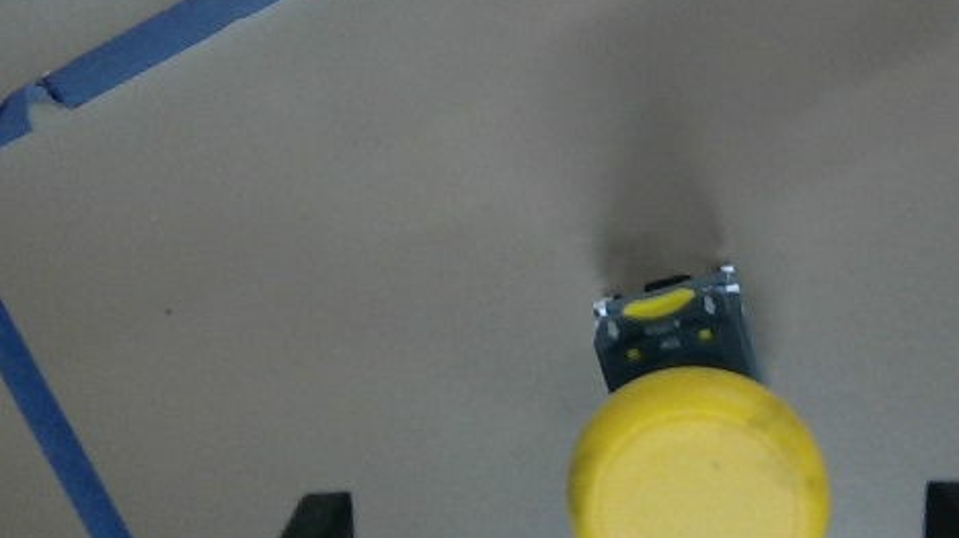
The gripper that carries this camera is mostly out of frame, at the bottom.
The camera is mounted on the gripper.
Q1. how much left or right till im lined up with the yellow cap
In cm, please. Answer in JSON. Count right as positive.
A1. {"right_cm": 1.0}

